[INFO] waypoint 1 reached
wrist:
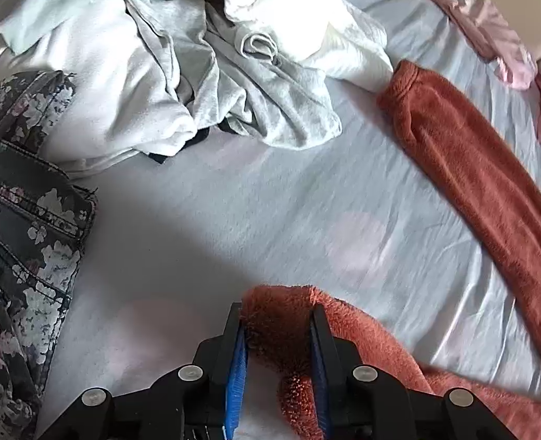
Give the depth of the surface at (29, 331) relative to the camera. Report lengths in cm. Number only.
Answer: 15.0
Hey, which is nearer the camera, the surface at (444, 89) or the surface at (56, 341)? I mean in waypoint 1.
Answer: surface at (56, 341)
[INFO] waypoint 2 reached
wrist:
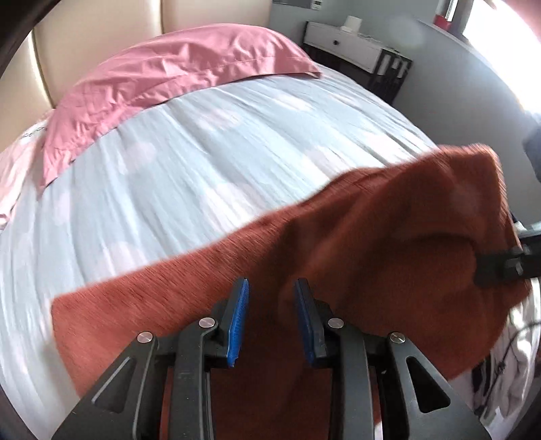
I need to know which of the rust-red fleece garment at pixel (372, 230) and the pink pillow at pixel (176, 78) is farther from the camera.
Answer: pink pillow
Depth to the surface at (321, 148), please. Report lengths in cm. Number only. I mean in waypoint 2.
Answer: 29.6
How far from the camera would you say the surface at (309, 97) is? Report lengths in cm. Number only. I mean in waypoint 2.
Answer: 37.7
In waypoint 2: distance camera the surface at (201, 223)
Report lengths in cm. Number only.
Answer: 22.1
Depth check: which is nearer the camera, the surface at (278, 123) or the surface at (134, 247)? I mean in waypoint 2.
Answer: surface at (134, 247)
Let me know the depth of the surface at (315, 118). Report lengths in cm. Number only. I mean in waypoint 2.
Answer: 33.7
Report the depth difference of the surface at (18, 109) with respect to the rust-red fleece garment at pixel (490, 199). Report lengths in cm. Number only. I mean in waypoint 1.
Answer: -19.7
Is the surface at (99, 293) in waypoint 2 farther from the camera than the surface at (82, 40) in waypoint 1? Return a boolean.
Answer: False
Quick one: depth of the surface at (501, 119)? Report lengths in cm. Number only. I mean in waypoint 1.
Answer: 49.3
